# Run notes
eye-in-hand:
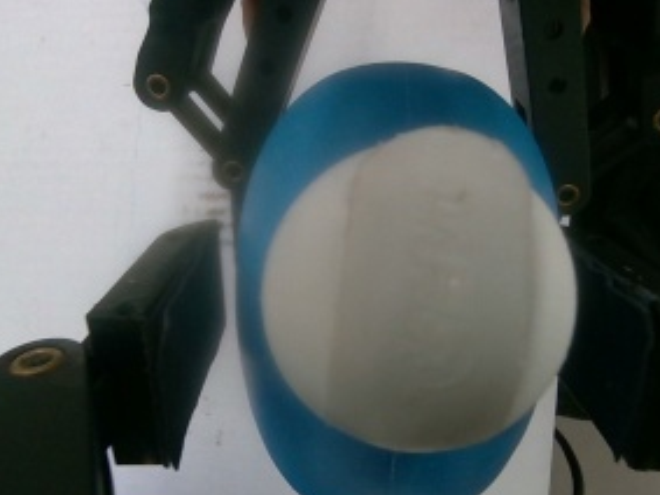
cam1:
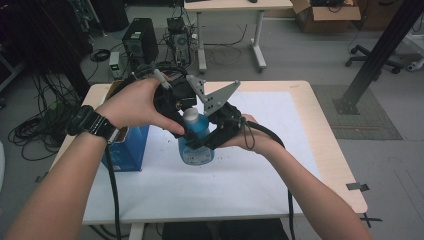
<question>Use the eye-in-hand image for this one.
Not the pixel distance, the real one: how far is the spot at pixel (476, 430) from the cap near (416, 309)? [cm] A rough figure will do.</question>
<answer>2</answer>
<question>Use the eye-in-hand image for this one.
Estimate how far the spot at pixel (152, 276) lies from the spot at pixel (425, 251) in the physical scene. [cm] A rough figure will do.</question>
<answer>5</answer>
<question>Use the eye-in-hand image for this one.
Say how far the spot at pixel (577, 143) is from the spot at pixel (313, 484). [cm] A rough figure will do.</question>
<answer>8</answer>
